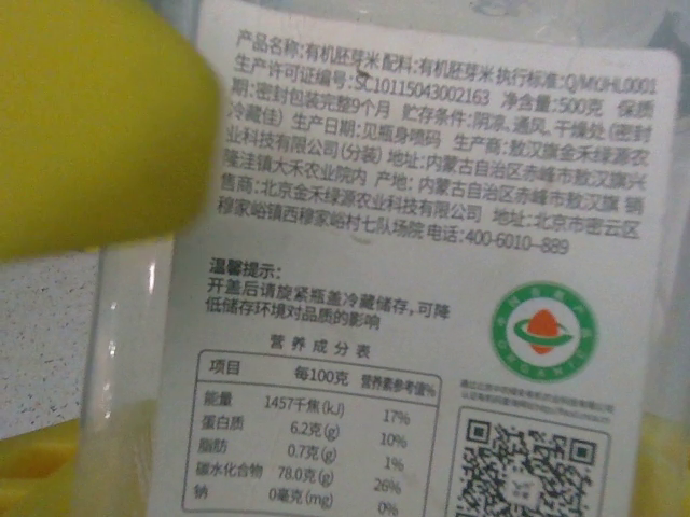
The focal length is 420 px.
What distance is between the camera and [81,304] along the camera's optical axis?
36.5cm

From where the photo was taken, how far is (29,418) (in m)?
0.308

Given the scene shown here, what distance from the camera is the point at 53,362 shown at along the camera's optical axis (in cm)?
33.4

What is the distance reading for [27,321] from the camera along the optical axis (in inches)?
14.10

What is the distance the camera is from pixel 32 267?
0.393 meters

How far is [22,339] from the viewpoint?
0.348 m

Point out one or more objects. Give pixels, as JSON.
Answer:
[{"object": "white printed label", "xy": [432, 269]}]

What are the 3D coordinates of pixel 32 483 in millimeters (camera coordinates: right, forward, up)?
(-44, 59, -31)

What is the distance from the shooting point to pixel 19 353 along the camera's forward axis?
13.39 inches

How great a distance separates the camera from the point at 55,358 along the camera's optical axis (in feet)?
1.101
